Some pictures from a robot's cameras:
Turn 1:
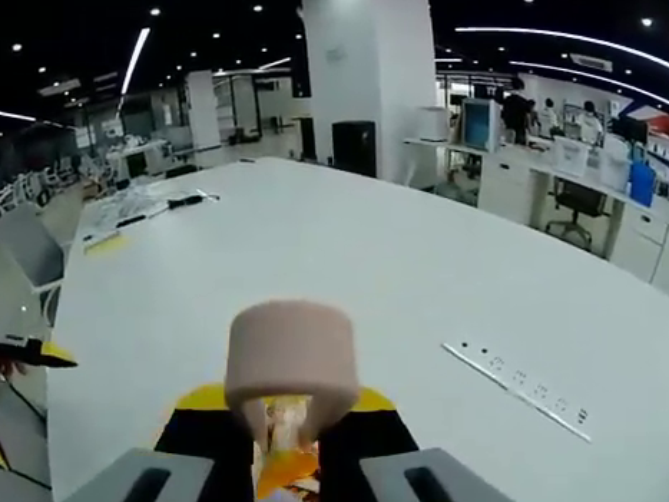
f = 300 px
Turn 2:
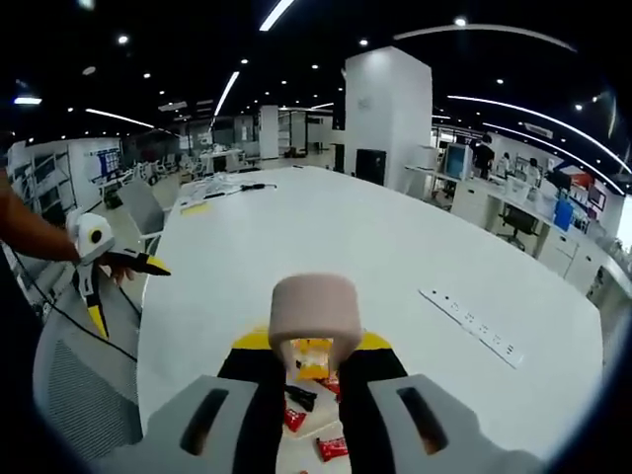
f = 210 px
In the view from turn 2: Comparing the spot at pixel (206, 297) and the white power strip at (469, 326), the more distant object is the spot at pixel (206, 297).
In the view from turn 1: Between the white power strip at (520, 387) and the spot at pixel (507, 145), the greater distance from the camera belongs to the spot at pixel (507, 145).
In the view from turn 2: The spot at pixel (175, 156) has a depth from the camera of 5.63 m.
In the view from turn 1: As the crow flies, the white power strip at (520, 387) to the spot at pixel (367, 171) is 2.67 m.
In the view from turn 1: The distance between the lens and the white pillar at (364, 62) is 2.51 m.
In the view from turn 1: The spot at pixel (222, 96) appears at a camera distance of 5.57 m.
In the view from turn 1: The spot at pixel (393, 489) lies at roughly 0.05 m from the camera.
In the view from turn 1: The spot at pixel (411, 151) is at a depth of 3.05 m.
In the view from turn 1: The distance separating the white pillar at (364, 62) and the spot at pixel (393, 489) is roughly 3.10 m.
